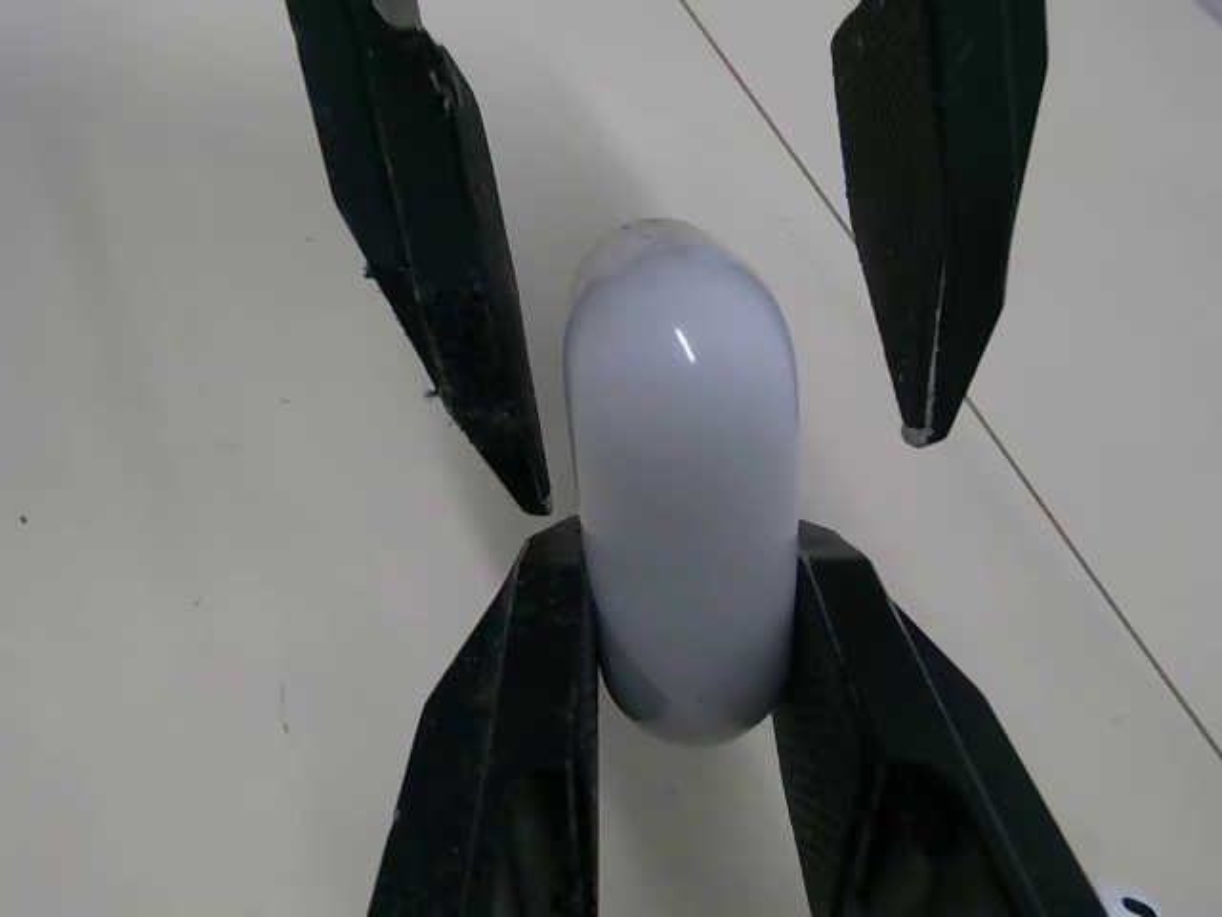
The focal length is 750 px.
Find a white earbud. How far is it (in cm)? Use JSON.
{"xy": [680, 377], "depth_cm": 6.6}
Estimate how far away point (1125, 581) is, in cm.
23.6
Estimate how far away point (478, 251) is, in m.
0.076
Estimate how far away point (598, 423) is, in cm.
7.1
